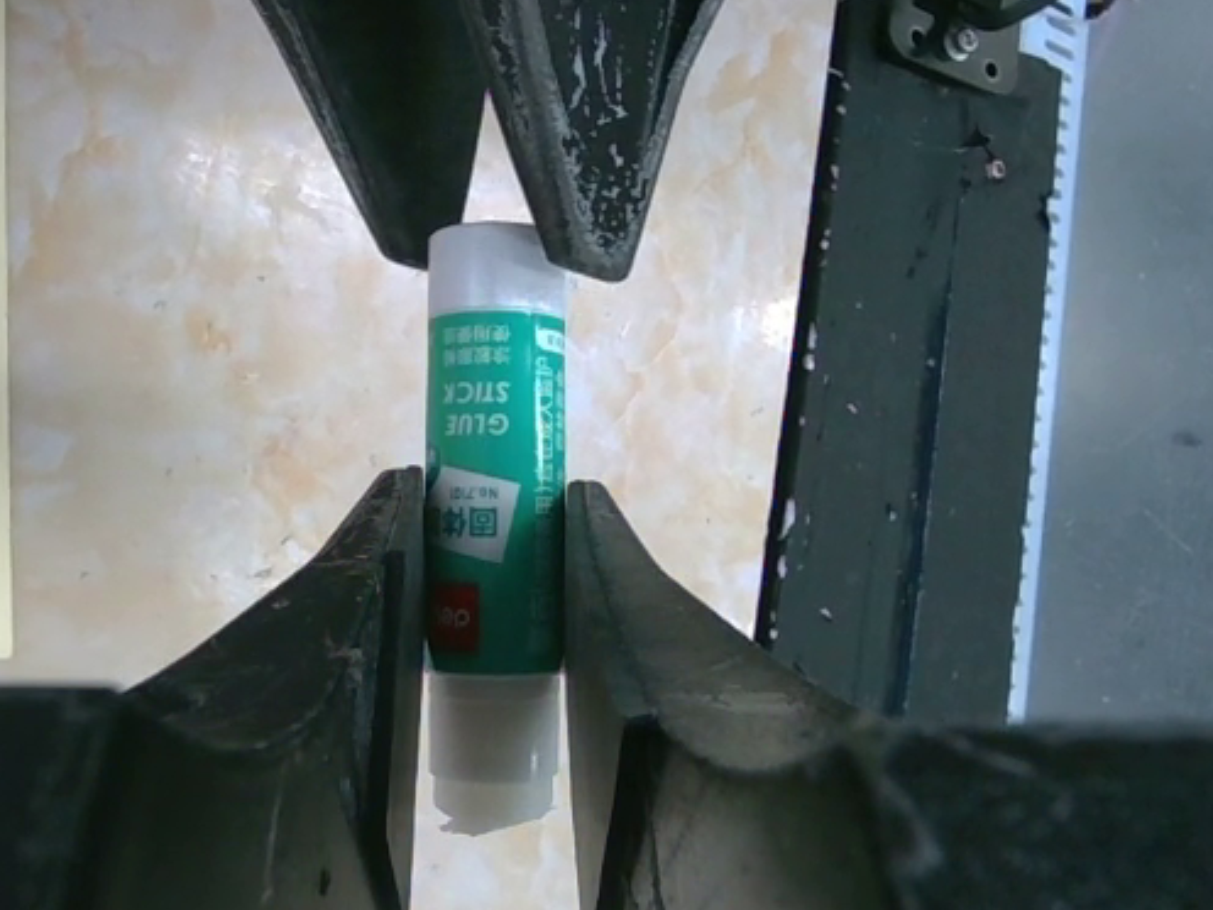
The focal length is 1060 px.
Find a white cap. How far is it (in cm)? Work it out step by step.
Pixel: (492, 715)
Opposite edges: (492, 676), (492, 828)
Apparent size = 828 - 676 = 152 px
Real size ~ 2.0 cm
Distance from the camera = focal length * real size / apparent size = 1060 * 2.0 / 152 = 13.9 cm
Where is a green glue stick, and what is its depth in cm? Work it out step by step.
Pixel: (500, 287)
Opposite edges: (490, 828), (498, 224)
Apparent size = sqrt((498 - 490)**2 + (828 - 224)**2) = 604 px
Real size ~ 7.9 cm
Distance from the camera = focal length * real size / apparent size = 1060 * 7.9 / 604 = 13.9 cm
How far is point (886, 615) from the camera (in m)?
0.40
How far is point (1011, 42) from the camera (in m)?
0.44
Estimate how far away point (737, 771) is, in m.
0.04
